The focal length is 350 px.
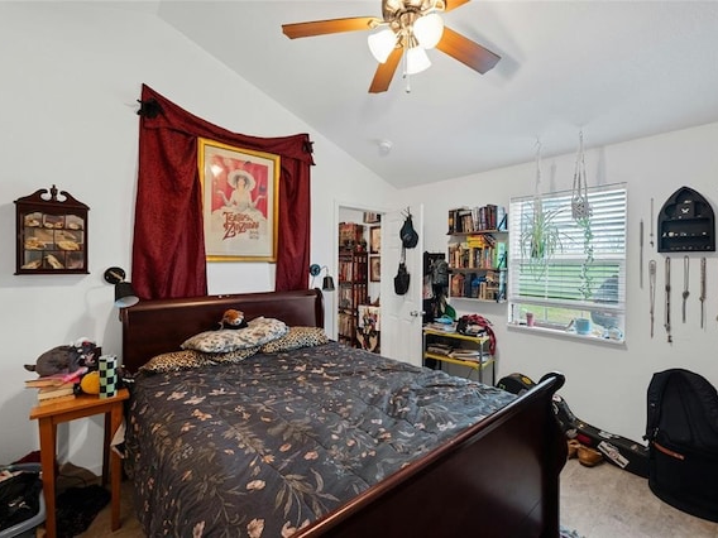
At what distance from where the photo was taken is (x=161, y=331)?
253 centimetres

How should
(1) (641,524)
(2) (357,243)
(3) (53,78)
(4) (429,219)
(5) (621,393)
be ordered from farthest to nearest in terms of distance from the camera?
(2) (357,243) > (4) (429,219) > (5) (621,393) > (3) (53,78) > (1) (641,524)

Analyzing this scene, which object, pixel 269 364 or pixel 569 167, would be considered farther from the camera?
pixel 569 167

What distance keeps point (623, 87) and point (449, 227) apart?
1879mm

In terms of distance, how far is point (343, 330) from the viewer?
575 cm

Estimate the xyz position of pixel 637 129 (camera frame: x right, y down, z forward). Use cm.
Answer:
(204, -102, 250)

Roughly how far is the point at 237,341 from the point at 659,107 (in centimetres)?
326

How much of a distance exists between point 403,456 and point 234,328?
1810 mm

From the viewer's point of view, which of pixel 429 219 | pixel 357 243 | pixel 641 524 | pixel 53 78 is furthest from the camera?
pixel 357 243

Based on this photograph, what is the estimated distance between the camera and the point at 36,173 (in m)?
2.23

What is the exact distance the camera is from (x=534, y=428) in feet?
5.01

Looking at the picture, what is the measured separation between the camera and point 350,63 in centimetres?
255

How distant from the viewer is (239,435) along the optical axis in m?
1.37

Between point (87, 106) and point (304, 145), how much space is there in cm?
166

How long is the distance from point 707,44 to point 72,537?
425 cm

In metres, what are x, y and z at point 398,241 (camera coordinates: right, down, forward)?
(0.46, -0.32, 4.01)

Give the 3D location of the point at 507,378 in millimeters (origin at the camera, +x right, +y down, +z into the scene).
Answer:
(1287, 944, 2978)

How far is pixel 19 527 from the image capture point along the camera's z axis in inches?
65.2

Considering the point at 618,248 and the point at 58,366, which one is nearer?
the point at 58,366

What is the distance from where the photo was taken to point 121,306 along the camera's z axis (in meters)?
2.24

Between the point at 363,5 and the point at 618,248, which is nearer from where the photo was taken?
the point at 363,5

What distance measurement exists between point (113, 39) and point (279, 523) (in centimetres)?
319

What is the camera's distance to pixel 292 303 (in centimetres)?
322
